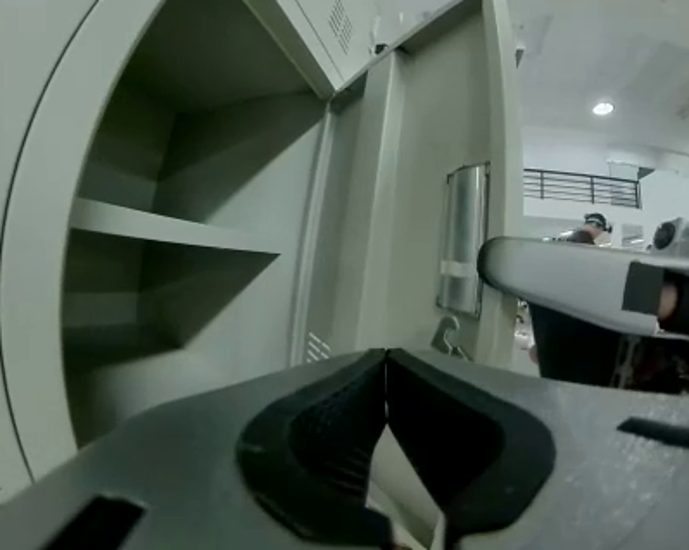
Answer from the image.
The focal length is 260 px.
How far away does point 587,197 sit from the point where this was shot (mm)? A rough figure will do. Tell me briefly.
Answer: The distance from the camera to point 587,197 is 4540mm.
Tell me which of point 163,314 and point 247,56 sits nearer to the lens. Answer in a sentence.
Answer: When point 163,314 and point 247,56 are compared by distance to the camera, the closer is point 247,56.
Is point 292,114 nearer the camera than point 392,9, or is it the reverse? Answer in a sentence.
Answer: Of point 292,114 and point 392,9, the one in front from the camera's view is point 292,114.
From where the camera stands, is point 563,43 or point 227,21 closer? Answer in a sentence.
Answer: Of point 563,43 and point 227,21, the camera is closer to point 227,21.
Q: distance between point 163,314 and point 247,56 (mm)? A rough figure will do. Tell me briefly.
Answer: The real-world distance between point 163,314 and point 247,56 is approximately 449mm.
